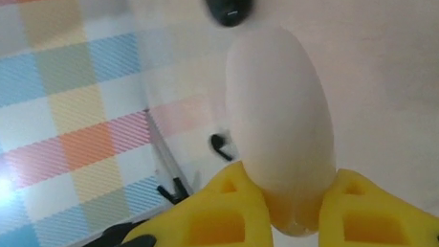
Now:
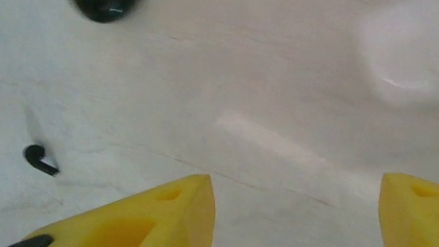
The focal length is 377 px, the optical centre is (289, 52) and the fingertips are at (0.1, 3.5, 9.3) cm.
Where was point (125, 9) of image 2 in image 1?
[243, 10]
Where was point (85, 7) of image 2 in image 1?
[216, 14]
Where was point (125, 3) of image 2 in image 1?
[242, 5]
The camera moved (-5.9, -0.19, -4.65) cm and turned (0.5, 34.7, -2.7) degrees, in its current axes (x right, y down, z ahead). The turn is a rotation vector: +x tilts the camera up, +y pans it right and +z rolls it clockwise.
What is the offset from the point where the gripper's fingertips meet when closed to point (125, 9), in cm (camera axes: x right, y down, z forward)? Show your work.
In image 1: (243, 10)
Lens distortion: small
Without the rotation = (243, 10) rotated by (-0.5, -34.7, 2.7) degrees = (-43, -9)
Shift in x = -43 − 125 = -168 px
Pixels from centre = -43 − 289 = -332 px
Depth = (focal length × move right − pixels from centre × move ahead) ÷ shift = (377 × (-5.9) − (-332) × (-4.65)) ÷ (-168) = (-2224.3 − 1543.8) ÷ (-168) = -3768.1 ÷ (-168) = 22.4 cm
Right of the camera = (x − centre x) × depth ÷ focal length = (125 − 289) × 22.4 ÷ 377 = -9.7 cm
Down from the camera = (y − centre y) × depth ÷ focal length = (9 − 52) × 22.4 ÷ 377 = -2.6 cm
Offset = (right, down, depth) − fingertips = (-9.7, -2.6, 22.4) − (0.1, 3.5, 9.3) = (-9.8, -6.1, 13.1) cm
If I closed now, would that point be between the fingertips? no
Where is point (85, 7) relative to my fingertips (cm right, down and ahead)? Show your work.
In image 1: (216, 14)
Lens distortion: small
Without the rotation = (216, 14) rotated by (-0.5, -34.7, 2.7) degrees = (-93, -9)
Shift in x = -93 − 85 = -178 px
Pixels from centre = -93 − 289 = -382 px
Depth = (focal length × move right − pixels from centre × move ahead) ÷ shift = (377 × (-5.9) − (-382) × (-4.65)) ÷ (-178) = (-2224.3 − 1776.3) ÷ (-178) = -4000.6 ÷ (-178) = 22.5 cm
Right of the camera = (x − centre x) × depth ÷ focal length = (85 − 289) × 22.5 ÷ 377 = -12.2 cm
Down from the camera = (y − centre y) × depth ÷ focal length = (7 − 52) × 22.5 ÷ 377 = -2.7 cm
Offset = (right, down, depth) − fingertips = (-12.2, -2.7, 22.5) − (0.1, 3.5, 9.3) = (-12.3, -6.2, 13.2) cm
If I closed now, would that point be between the fingertips? no
